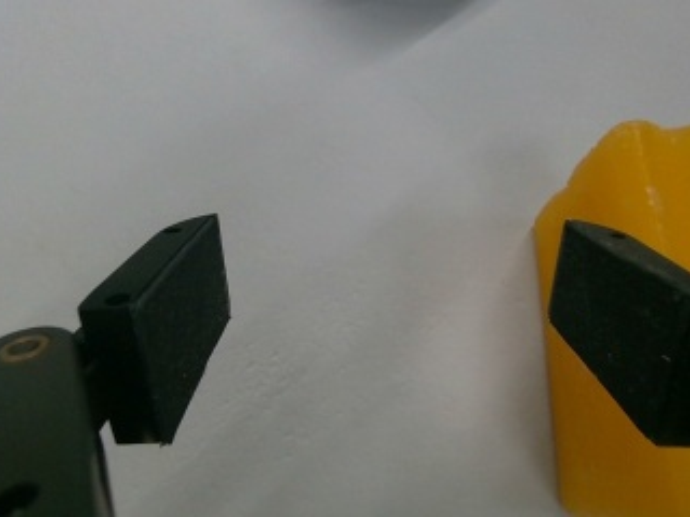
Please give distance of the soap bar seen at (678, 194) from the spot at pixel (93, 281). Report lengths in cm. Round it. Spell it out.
nineteen centimetres
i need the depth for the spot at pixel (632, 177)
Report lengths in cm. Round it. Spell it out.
twelve centimetres
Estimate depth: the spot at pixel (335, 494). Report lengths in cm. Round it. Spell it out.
fifteen centimetres
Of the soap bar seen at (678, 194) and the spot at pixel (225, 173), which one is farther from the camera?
the spot at pixel (225, 173)
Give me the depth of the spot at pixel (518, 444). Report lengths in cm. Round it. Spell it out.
sixteen centimetres
